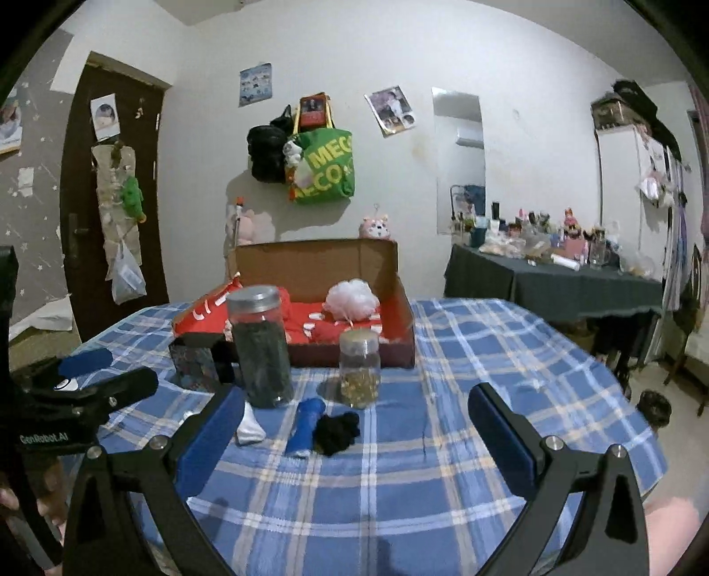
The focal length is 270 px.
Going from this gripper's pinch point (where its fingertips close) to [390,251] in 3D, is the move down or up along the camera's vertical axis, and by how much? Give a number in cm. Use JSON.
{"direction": "up", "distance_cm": 15.1}

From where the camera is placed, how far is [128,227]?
1.06 metres

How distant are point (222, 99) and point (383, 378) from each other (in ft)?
5.77

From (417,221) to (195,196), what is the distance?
1.31m

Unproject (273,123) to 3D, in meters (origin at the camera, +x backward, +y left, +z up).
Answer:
(-1.133, 0.427, 0.962)

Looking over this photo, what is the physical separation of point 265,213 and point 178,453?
149.0 centimetres

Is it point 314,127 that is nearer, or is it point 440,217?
point 314,127

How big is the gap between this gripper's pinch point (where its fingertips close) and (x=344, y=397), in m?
0.16

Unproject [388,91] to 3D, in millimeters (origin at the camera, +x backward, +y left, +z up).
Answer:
(-1120, -183, 1175)

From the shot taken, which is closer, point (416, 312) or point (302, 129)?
point (416, 312)

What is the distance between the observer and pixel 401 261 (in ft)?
4.75

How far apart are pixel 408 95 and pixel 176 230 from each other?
5.219 feet

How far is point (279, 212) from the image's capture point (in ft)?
4.48

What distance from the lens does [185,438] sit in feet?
0.21

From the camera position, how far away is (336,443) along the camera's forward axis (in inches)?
8.39

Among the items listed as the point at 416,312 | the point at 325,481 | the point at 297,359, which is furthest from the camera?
the point at 416,312

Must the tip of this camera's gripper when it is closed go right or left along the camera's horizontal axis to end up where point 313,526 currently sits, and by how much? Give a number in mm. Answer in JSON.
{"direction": "left", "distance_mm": 30}

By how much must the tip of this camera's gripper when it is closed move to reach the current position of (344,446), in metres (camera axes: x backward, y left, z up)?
(-0.088, 0.010, -0.085)

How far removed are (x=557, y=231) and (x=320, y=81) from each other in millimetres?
1576

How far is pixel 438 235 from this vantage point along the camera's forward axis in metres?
1.39

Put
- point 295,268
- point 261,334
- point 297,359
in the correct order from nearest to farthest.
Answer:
point 261,334
point 297,359
point 295,268

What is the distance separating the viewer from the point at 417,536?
0.13 m

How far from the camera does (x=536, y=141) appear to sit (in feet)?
3.78

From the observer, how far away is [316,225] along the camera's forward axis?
1.39 m

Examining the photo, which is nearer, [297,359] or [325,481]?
[325,481]

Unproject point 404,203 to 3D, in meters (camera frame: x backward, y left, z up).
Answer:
(-1.338, -0.261, 0.550)

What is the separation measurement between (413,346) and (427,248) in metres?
1.20
